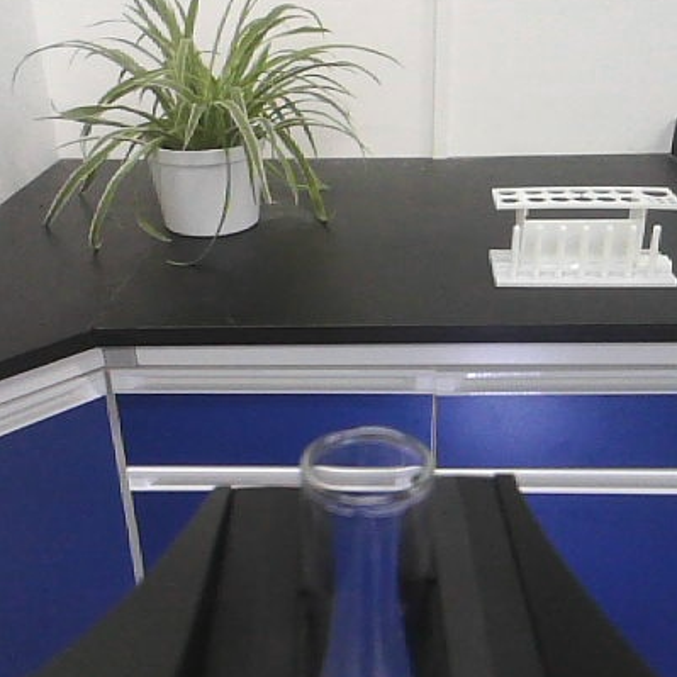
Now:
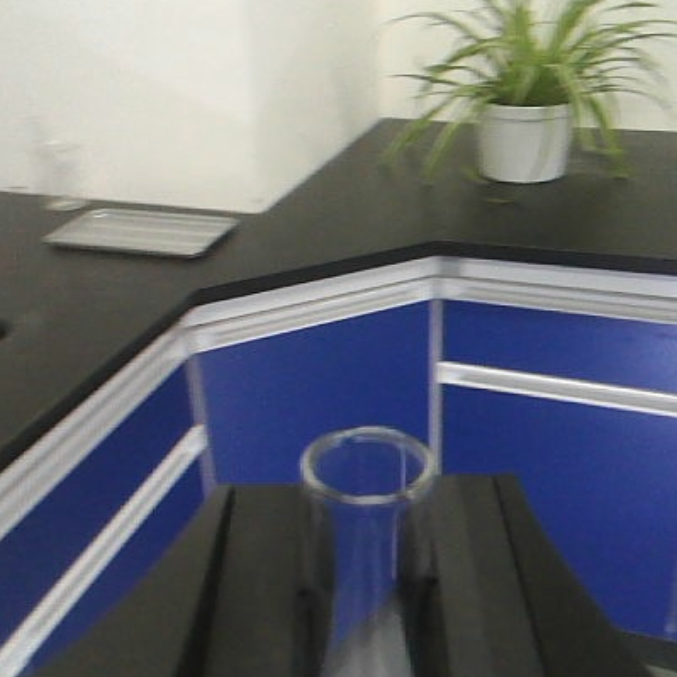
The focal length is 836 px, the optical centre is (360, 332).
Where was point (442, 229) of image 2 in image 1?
[103, 312]
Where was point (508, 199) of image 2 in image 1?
[193, 260]
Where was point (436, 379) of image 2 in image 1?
[128, 487]
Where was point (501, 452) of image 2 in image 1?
hidden
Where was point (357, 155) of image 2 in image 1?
[17, 212]
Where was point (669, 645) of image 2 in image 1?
out of view
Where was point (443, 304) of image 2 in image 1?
[120, 400]
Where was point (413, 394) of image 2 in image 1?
[101, 510]
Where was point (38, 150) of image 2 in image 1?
out of view
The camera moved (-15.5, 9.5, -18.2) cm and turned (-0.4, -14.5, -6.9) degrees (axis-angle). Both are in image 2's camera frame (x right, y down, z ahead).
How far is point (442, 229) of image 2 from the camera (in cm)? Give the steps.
Match in image 1: (103, 312)
Lens distortion: small
Corrected for the turn = (103, 312) rotated by (0.4, 14.5, 6.9) degrees = (326, 290)
Shift in x = 326 − 442 = -116 px
Pixels from centre = 326 − 360 = -34 px
Depth = (focal length × move right − pixels from centre × move ahead) / shift = (836 × (-15.5) − (-34) × (-18.2)) / (-116) = (-12958 − 618.8) / (-116) = -13576.8 / (-116) = 117.0 cm
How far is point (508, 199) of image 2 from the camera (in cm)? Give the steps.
Match in image 1: (193, 260)
Lens distortion: small
Corrected for the turn = (193, 260) rotated by (0.4, 14.5, 6.9) degrees = (416, 249)
Shift in x = 416 − 508 = -92 px
Pixels from centre = 416 − 360 = 56 px
Depth = (focal length × move right − pixels from centre × move ahead) / shift = (836 × (-15.5) − 56 × (-18.2)) / (-92) = (-12958 − (-1019.2)) / (-92) = -11938.8 / (-92) = 129.8 cm
